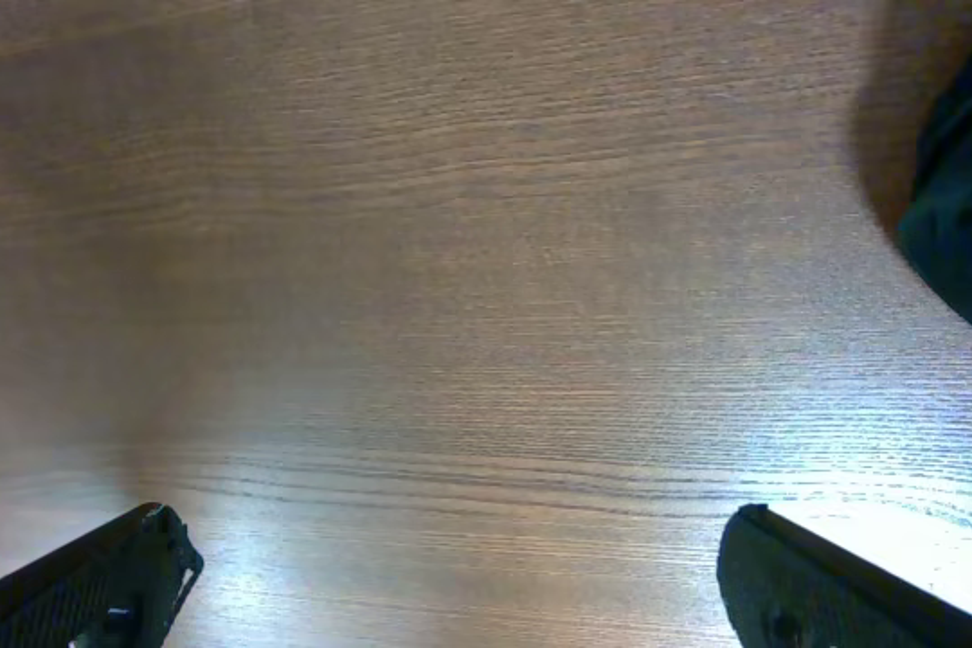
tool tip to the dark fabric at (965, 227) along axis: 15 cm
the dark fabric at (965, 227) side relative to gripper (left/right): right
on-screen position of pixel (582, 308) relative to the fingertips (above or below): above
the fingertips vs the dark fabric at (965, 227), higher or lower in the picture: lower
